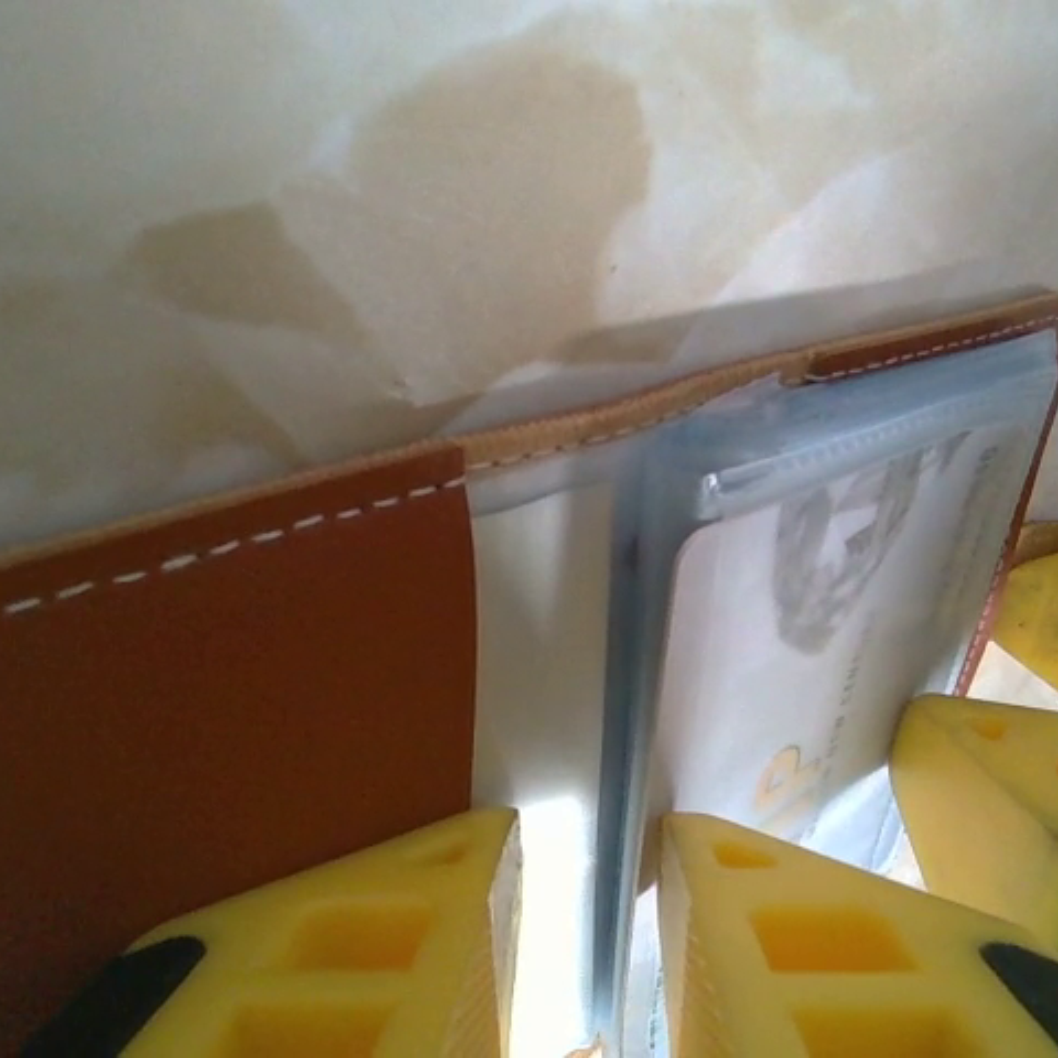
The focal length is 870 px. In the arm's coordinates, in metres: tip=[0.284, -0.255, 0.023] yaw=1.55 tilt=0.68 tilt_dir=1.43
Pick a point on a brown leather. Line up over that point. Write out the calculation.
Brown leather: at (164, 715)
Where the gripper would land: (572, 834)
Offset right in the picture ≈ -0.035 m
Offset up in the picture ≈ 0.035 m
Picture right, in the arm's axes = (cos(yaw), sin(yaw)) = (cos(1.55), sin(1.55)) = (0.021, 1.000)
Picture up, in the arm's axes = (-sin(yaw), cos(yaw)) = (-1.000, 0.021)
Move = offset right × picture right + offset up × picture up = -0.035 × (0.021, 1.000) + 0.035 × (-1.000, 0.021) = (-0.036, -0.034) m
Target = tip + move = (0.284, -0.255) + (-0.036, -0.034) = (0.248, -0.289) m
Length of the move = √((-0.036)² + (-0.034)²) = 0.050 m
Lined up already (within 0.02 m)? 0.050 ≥ 0.02, so no
